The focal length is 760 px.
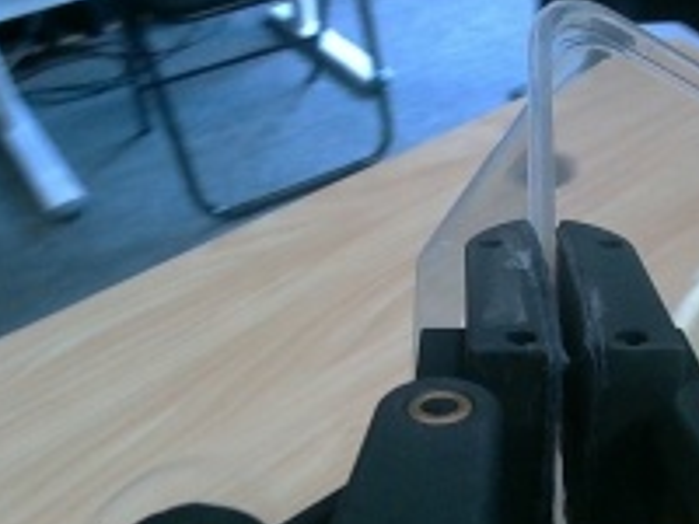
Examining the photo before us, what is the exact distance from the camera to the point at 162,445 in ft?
1.38

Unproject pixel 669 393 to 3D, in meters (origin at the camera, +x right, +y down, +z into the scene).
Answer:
(0.033, 0.014, 0.075)

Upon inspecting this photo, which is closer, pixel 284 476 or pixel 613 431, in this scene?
pixel 613 431

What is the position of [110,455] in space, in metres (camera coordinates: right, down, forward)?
(-0.123, 0.102, 0.421)

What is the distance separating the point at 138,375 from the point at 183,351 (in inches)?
1.10

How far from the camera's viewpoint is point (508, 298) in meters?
0.09

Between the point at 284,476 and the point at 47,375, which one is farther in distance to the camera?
the point at 47,375

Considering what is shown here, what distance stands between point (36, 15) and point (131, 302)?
70.42 inches

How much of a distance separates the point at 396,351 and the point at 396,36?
1.76 metres

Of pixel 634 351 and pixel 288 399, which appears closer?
pixel 634 351

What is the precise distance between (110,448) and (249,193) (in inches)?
48.06

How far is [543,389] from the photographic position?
80 millimetres

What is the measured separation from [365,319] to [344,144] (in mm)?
1276

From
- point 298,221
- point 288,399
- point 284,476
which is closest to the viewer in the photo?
point 284,476

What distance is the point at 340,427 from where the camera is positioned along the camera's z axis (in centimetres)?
41.4

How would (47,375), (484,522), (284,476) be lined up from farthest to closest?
(47,375), (284,476), (484,522)

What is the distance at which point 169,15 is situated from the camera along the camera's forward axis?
1332mm

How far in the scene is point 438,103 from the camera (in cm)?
181.4

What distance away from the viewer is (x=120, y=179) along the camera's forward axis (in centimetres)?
170.3

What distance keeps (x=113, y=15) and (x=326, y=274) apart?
188.9 cm

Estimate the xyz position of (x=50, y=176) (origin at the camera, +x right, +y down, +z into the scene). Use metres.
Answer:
(-0.602, -0.176, 1.674)

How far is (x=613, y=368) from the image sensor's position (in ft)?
0.25

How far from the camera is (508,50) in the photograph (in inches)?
77.18
